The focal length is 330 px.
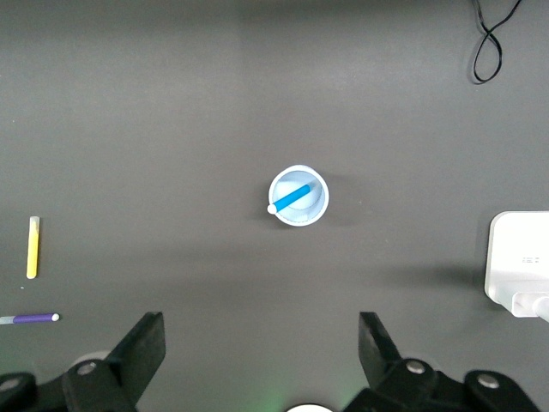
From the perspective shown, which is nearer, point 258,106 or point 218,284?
point 258,106

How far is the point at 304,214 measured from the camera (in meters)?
0.552

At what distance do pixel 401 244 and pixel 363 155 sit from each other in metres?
0.175

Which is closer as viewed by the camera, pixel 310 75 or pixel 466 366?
pixel 310 75

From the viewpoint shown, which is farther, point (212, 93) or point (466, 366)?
point (466, 366)

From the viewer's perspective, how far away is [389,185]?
0.580m

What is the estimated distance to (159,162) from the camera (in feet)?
2.010

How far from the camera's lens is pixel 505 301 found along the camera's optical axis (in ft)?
1.815

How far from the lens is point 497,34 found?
1.696 ft

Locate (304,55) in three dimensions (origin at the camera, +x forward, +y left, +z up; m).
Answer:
(0.551, -0.047, 0.253)

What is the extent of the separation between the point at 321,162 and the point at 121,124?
1.216 ft

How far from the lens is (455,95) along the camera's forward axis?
0.540 meters

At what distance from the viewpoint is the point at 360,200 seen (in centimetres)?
59.0

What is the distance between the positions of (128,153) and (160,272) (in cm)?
23.9

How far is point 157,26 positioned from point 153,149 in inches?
8.30

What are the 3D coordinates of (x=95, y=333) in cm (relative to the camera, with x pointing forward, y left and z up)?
(70.2, 38.7, -26.9)

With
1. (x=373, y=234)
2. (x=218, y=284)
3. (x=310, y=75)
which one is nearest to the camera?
(x=310, y=75)

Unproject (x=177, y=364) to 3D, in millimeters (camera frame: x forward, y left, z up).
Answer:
(697, 209, -332)

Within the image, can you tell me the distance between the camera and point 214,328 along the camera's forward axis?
2.201 ft

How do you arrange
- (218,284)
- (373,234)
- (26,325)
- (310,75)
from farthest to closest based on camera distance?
(26,325) > (218,284) > (373,234) > (310,75)

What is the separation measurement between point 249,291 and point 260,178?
0.726 feet

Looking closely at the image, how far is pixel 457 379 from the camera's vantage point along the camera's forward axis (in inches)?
25.28

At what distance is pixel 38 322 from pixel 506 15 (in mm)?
1049
